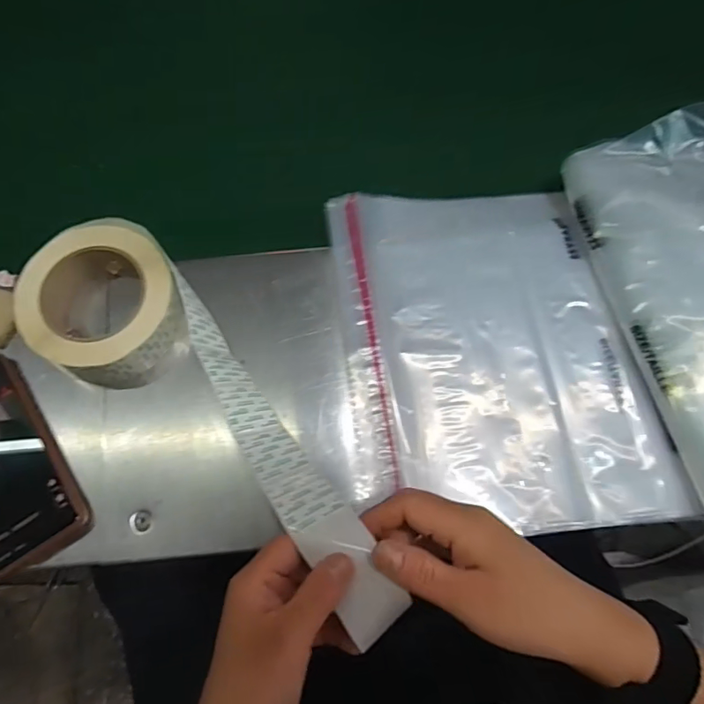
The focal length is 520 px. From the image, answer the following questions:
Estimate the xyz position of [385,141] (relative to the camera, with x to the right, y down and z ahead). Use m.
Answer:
(0.048, -0.335, 0.863)

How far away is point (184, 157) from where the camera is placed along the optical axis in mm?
861

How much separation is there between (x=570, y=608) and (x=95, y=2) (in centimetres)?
91.8

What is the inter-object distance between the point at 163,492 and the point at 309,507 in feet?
0.434

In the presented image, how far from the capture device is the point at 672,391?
1.337 feet

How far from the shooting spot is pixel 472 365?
42.5 cm

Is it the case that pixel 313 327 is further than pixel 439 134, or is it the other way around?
pixel 439 134

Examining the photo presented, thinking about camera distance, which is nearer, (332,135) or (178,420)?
(178,420)

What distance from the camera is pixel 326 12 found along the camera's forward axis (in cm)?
78.3

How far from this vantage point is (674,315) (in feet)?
1.382

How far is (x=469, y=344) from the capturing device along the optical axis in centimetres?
42.8

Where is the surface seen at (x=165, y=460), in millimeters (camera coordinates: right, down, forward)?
(-141, 83, 374)

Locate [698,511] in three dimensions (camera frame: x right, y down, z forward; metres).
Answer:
(0.233, 0.110, 0.385)

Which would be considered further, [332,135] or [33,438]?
[332,135]

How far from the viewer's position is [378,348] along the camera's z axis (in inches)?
16.24

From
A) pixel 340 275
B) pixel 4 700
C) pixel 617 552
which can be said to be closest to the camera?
pixel 340 275

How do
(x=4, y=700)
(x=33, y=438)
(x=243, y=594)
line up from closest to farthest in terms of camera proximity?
(x=243, y=594), (x=33, y=438), (x=4, y=700)

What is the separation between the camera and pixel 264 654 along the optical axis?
0.820 ft

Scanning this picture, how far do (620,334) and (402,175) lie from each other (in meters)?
0.542

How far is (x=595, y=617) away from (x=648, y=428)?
187mm

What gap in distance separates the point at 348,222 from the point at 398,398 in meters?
0.164

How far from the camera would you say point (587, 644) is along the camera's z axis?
0.267 metres

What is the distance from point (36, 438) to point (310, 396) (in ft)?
0.686
